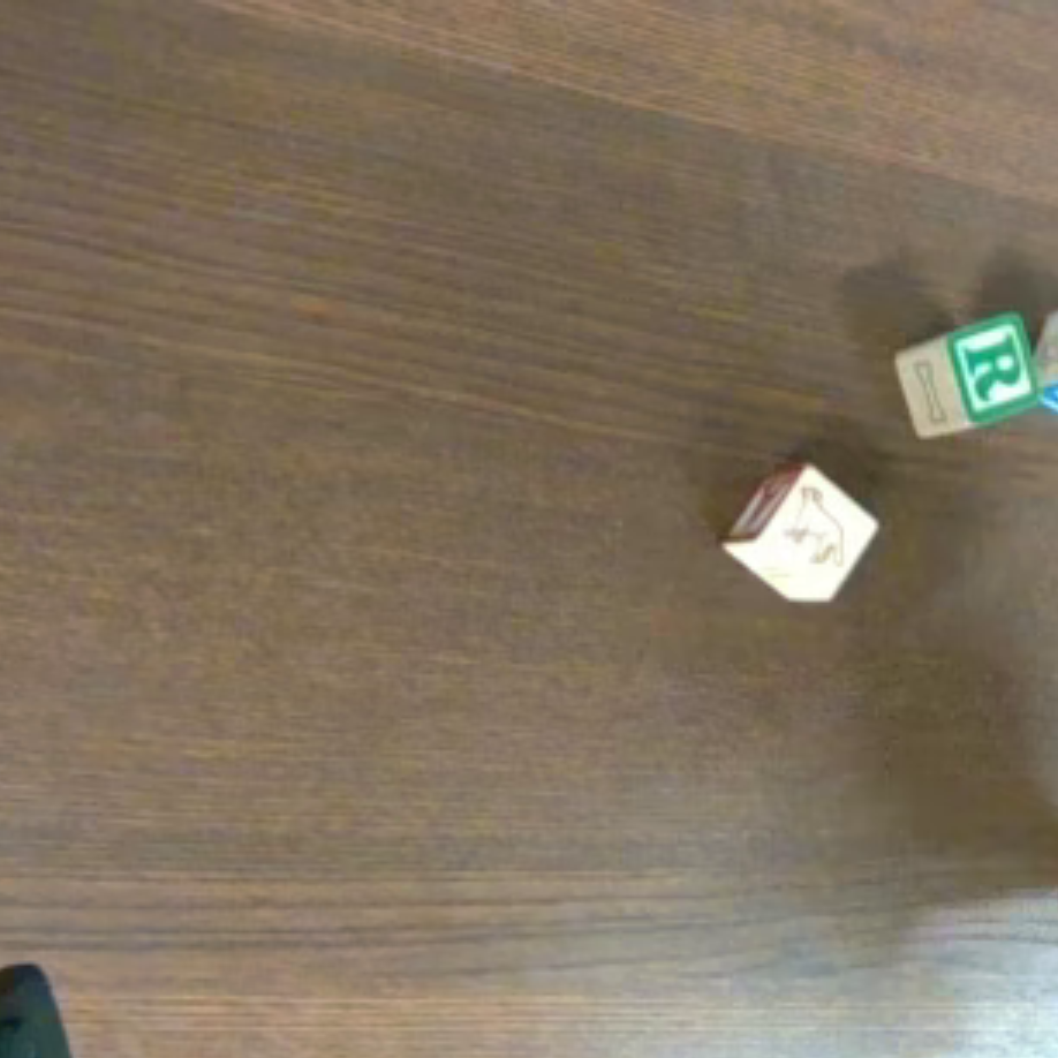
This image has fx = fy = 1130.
- Is the block at pixel (803, 534) narrow enough to fit between gripper fingers opened all the way to 0.6 inches? (Y/N)
= N
- For the block at pixel (803, 534) to end up horizontally centred in the image, which way sideways does it need to move?
= left
